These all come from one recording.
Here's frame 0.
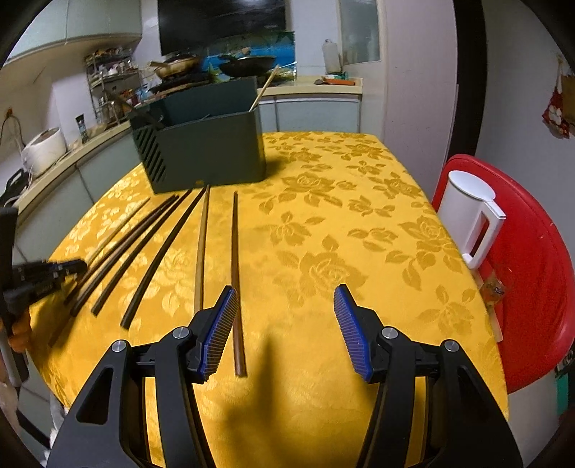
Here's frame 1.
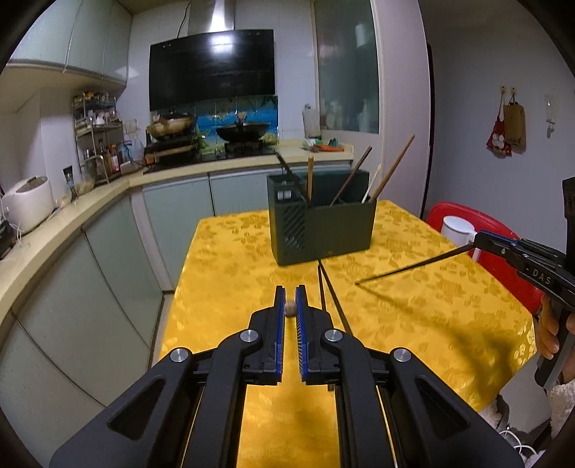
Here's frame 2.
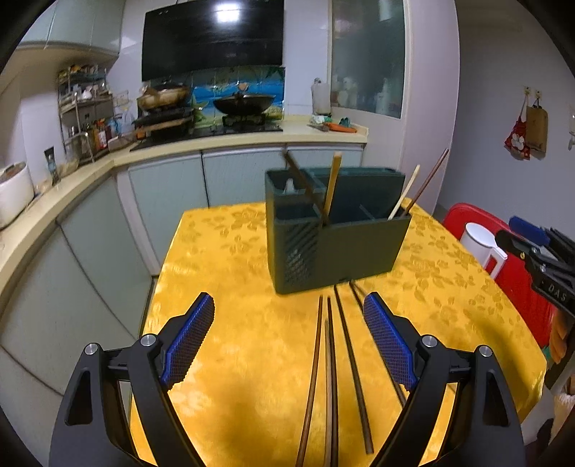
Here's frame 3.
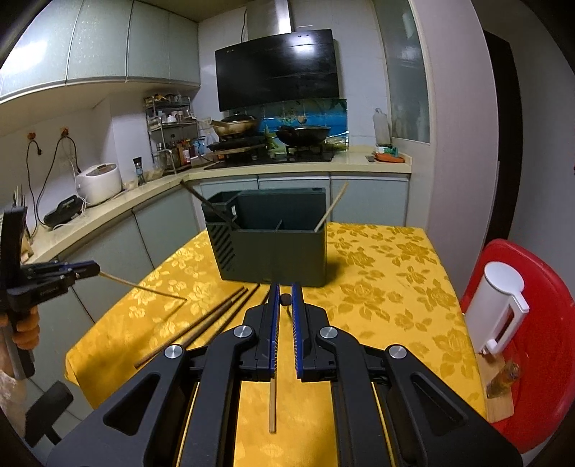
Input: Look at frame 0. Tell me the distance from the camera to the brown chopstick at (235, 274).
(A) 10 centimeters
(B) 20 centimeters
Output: B
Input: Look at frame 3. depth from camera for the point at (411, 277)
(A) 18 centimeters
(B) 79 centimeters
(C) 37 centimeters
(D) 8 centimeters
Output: C
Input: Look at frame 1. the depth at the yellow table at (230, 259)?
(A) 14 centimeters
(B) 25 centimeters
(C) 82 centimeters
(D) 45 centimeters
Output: D
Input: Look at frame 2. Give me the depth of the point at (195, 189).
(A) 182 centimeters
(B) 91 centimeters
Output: B
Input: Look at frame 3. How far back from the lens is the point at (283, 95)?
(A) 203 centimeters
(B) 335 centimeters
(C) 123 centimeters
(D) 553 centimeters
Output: C
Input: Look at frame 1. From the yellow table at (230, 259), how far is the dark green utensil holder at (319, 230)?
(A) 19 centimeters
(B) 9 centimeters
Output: A
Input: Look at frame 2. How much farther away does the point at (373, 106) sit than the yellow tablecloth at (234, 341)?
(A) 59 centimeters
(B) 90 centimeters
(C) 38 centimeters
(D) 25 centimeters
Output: A
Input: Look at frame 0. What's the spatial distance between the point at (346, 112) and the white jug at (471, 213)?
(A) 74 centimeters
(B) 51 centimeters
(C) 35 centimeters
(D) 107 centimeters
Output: A
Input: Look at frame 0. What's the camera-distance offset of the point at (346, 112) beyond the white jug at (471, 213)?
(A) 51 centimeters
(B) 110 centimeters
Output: A
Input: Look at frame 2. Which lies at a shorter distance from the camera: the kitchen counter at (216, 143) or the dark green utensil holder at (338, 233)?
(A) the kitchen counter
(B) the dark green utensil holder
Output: B
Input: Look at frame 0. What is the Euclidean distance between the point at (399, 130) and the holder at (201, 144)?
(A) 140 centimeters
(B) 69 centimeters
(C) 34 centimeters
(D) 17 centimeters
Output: B
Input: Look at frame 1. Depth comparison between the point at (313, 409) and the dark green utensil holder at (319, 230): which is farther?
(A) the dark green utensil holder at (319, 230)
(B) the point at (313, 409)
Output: A
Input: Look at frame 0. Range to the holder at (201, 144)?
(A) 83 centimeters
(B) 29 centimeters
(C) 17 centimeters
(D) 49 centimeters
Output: B
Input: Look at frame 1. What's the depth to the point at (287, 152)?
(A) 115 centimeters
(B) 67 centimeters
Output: A
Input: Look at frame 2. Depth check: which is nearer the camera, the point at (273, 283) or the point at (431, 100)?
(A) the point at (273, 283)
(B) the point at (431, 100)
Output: A
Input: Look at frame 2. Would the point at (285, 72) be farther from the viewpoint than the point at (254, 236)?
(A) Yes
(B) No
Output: A
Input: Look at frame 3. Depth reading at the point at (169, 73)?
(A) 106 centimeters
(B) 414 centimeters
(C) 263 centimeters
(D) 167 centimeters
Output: A
